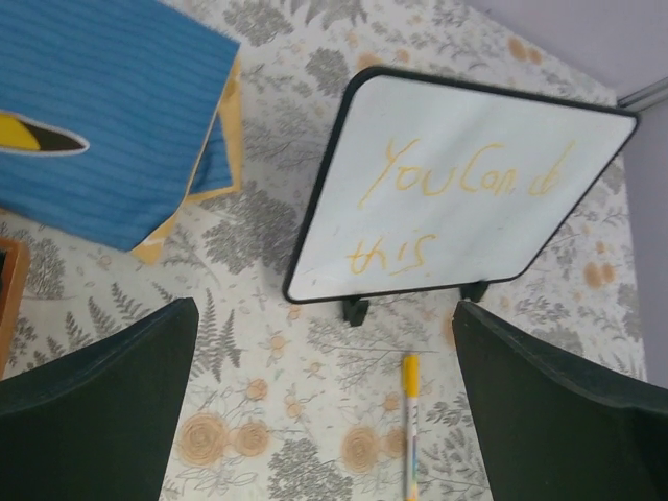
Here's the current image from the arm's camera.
From this vantage point, how far off is the spot at x=336, y=443?
Options: 18.5 centimeters | 40.3 centimeters | 88.1 centimeters | 192.3 centimeters
-> 40.3 centimeters
Hey, which is nearer the camera, the spot at x=384, y=459 or the spot at x=663, y=350?
Options: the spot at x=663, y=350 | the spot at x=384, y=459
-> the spot at x=384, y=459
Along the optical axis, what's the offset from the spot at x=437, y=138 to the spot at x=425, y=286?
Options: 13.4 centimeters | 7.0 centimeters
-> 13.4 centimeters
Out of the spot at x=513, y=292 and the spot at x=96, y=339, which is closer in?
Options: the spot at x=513, y=292 | the spot at x=96, y=339
-> the spot at x=96, y=339
